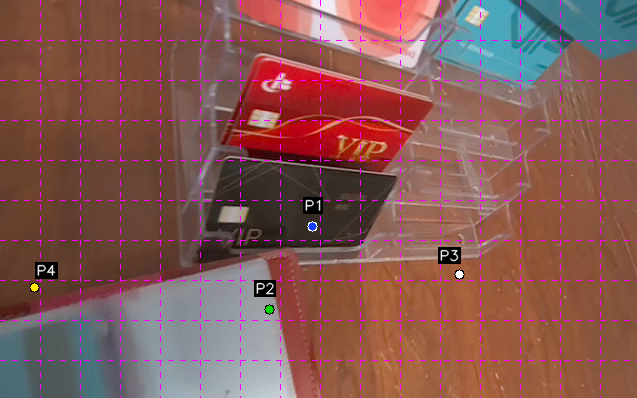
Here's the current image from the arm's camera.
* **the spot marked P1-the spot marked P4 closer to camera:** the spot marked P4
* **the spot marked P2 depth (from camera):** 8 inches
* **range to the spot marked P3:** 11 inches
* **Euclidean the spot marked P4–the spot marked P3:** 9 inches
